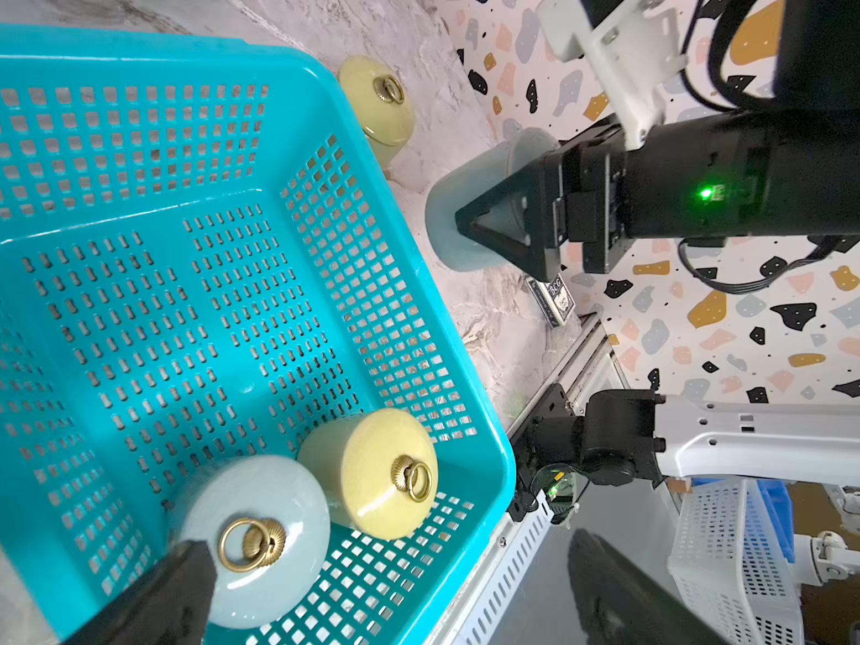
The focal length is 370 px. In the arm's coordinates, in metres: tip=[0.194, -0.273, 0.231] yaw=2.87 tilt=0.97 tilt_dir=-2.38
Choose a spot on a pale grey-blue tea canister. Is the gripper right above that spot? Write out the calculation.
Pale grey-blue tea canister: pixel (263, 539)
Spot straight below the gripper: (250, 516)
Gap right in the picture ≈ 0.007 m
Gap up in the picture ≈ -0.010 m
Picture right, in the arm's axes = (cos(yaw), sin(yaw)) = (cos(2.87), sin(2.87)) = (-0.963, 0.268)
Picture up, in the arm's axes = (-sin(yaw), cos(yaw)) = (-0.268, -0.963)
Move = gap right × picture right + gap up × picture up = 0.007 × (-0.963, 0.268) + (-0.010) × (-0.268, -0.963) = (-0.004, 0.012) m
Goal = tip + move = (0.194, -0.273) + (-0.004, 0.012) = (0.190, -0.261) m
Distance to move = √((-0.004)² + 0.012²) = 0.013 m
Lined up (within 0.02 m)? 0.013 < 0.02, so yes
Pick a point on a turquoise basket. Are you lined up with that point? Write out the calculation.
Turquoise basket: pixel (97, 40)
Spot straight below the gripper: (250, 516)
Gap right in the picture ≈ -0.101 m
Gap up in the picture ≈ 0.206 m
Picture right, in the arm's axes = (cos(yaw), sin(yaw)) = (cos(2.87), sin(2.87)) = (-0.963, 0.268)
Picture up, in the arm's axes = (-sin(yaw), cos(yaw)) = (-0.268, -0.963)
Move = gap right × picture right + gap up × picture up = -0.101 × (-0.963, 0.268) + 0.206 × (-0.268, -0.963) = (0.042, -0.225) m
Goal = tip + move = (0.194, -0.273) + (0.042, -0.225) = (0.236, -0.498) m
Distance to move = √(0.042² + (-0.225)²) = 0.229 m
Lined up (within 0.02 m)? 0.229 ≥ 0.02, so no
